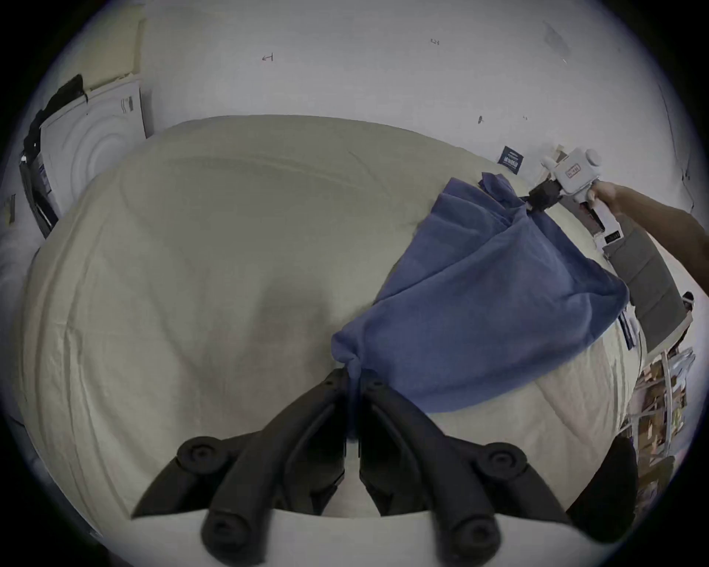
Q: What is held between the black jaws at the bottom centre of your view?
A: It is a corner of a blue cloth.
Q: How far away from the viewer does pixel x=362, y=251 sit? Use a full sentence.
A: The range from the camera to pixel x=362, y=251 is 18.5 cm.
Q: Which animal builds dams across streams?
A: The beaver
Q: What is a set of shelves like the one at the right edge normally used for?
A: Storing things
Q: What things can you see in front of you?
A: I can see a blue cloth, a pale beige sheet, a hand holding a white and black gripper, a white appliance, a grey padded object and some shelves.
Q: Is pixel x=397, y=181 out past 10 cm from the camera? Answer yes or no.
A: yes
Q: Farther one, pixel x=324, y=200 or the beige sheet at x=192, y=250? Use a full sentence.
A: Of the pair pixel x=324, y=200 and the beige sheet at x=192, y=250, the one farther out is pixel x=324, y=200.
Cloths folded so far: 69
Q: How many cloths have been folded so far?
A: So far, 69 cloths have been folded.
